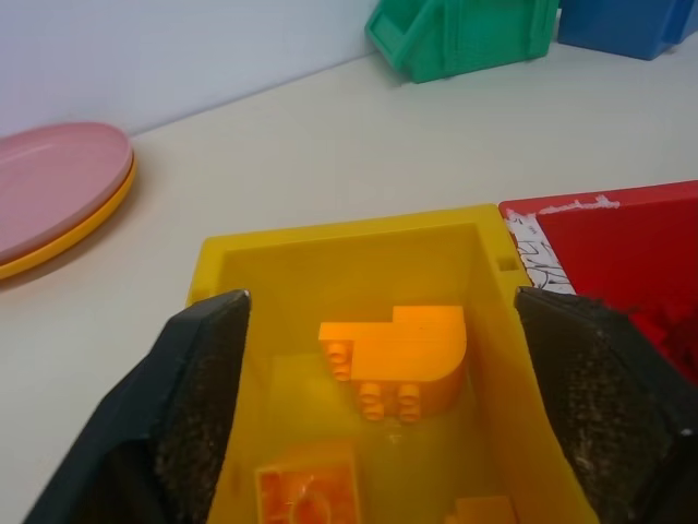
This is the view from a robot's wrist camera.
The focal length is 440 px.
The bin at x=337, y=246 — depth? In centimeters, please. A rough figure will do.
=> 19
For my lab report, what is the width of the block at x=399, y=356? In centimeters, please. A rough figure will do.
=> 6
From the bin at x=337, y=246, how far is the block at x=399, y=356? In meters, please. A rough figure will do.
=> 0.06
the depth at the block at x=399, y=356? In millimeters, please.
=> 188
